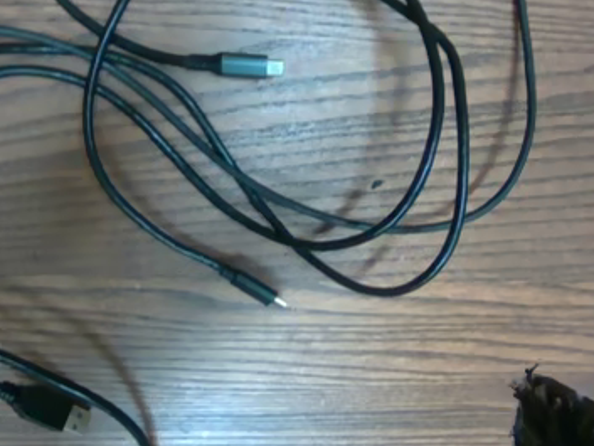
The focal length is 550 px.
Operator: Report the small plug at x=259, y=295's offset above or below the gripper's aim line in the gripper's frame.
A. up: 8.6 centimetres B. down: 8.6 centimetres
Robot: B
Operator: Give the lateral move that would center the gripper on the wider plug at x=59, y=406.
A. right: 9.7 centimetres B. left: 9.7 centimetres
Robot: B
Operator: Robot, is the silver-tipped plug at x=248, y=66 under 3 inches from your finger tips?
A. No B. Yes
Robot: A
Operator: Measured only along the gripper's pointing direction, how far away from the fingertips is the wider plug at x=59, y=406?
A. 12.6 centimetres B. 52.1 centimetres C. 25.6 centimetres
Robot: A
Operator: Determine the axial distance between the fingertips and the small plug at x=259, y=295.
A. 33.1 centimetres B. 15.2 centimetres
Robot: B
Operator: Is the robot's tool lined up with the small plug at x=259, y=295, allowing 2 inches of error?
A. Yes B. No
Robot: B
